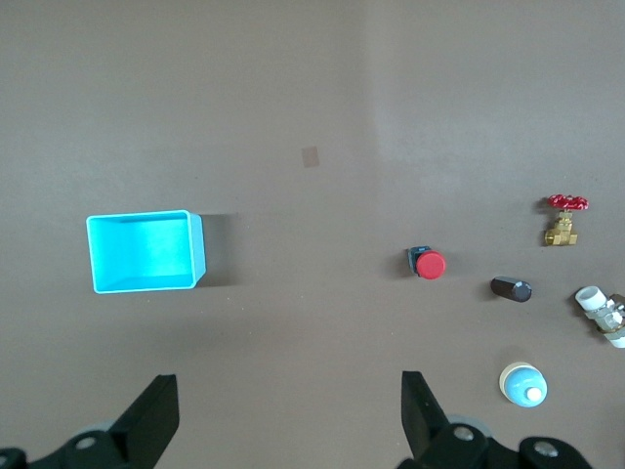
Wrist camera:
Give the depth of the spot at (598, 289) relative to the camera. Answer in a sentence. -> It's 55.6 cm away.
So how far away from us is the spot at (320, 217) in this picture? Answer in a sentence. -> It's roughly 57.7 cm from the lens.
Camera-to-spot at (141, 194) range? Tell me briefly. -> 58.0 cm.
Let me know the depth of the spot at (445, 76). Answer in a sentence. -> I'd estimate 55.4 cm.
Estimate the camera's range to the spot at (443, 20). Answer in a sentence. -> The camera is 54.6 cm from the spot at (443, 20).
